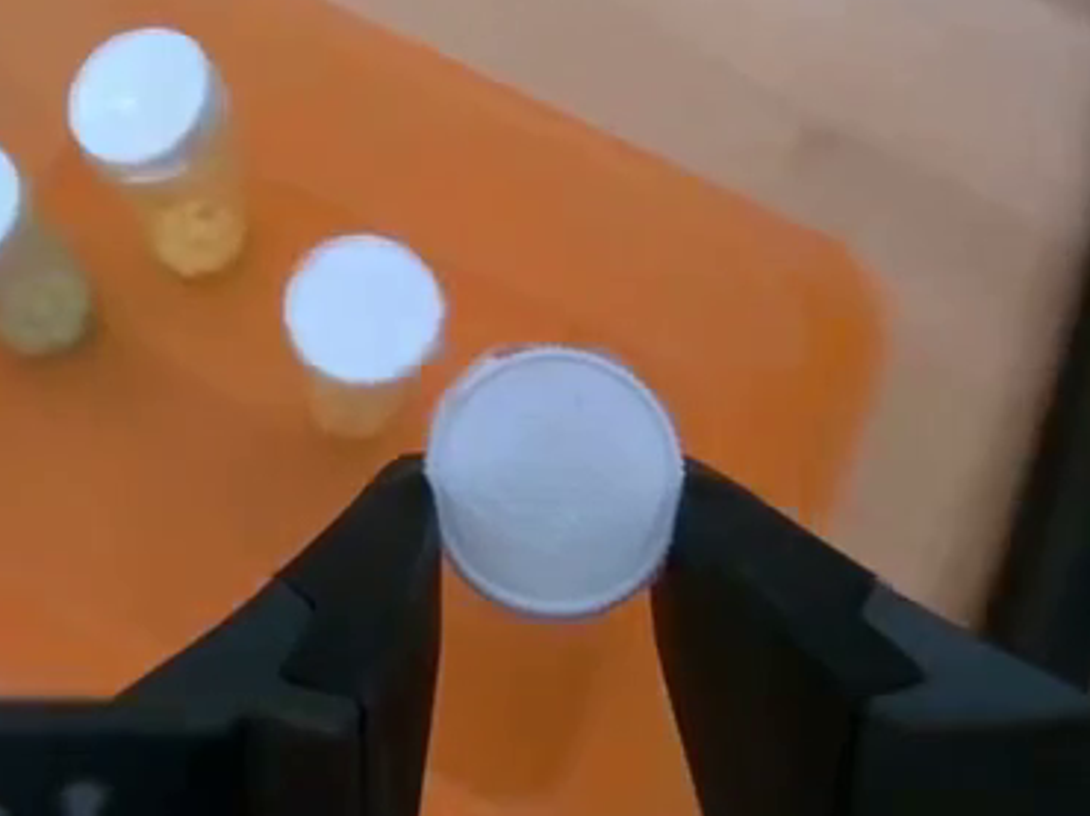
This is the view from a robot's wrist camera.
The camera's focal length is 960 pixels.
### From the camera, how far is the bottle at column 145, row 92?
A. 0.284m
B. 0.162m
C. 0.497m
B. 0.162m

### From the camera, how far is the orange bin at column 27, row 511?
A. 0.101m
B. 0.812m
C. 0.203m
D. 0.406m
C. 0.203m

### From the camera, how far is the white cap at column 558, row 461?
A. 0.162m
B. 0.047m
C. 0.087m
C. 0.087m

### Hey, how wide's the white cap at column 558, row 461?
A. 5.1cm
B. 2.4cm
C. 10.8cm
B. 2.4cm

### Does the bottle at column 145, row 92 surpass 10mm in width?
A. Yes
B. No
A. Yes

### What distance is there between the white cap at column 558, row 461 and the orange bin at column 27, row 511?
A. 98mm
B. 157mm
B. 157mm

